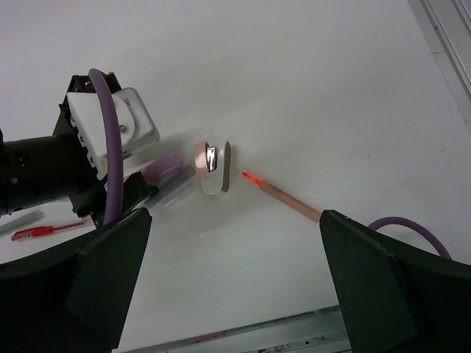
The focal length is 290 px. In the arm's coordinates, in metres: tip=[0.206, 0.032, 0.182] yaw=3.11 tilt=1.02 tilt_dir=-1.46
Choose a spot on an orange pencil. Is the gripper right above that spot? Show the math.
Orange pencil: pixel (283, 195)
Where the gripper would land: (271, 217)
Offset right in the image ≈ 0.014 m
Offset up in the image ≈ 0.023 m
Image right, in the arm's axes = (cos(yaw), sin(yaw)) = (cos(3.11), sin(3.11)) = (-1.000, 0.032)
Image up, in the arm's axes = (-sin(yaw), cos(yaw)) = (-0.032, -1.000)
Move = offset right × image right + offset up × image up = 0.014 × (-1.000, 0.032) + 0.023 × (-0.032, -1.000) = (-0.015, -0.023) m
New position = tip + move = (0.206, 0.032) + (-0.015, -0.023) = (0.191, 0.009) m
Length of the move = √((-0.015)² + (-0.023)²) = 0.027 m
Lined up (within 0.02 m)? 0.027 ≥ 0.02, so no
